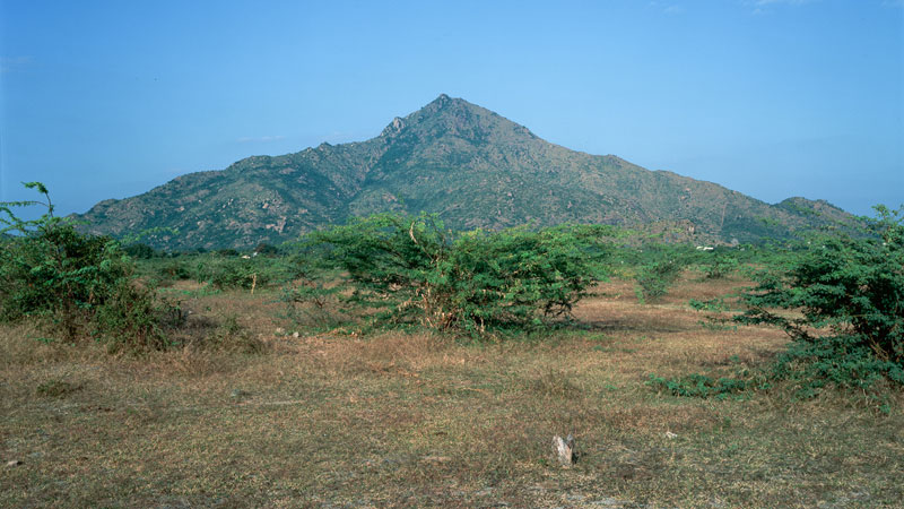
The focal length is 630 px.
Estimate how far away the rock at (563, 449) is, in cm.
523.0
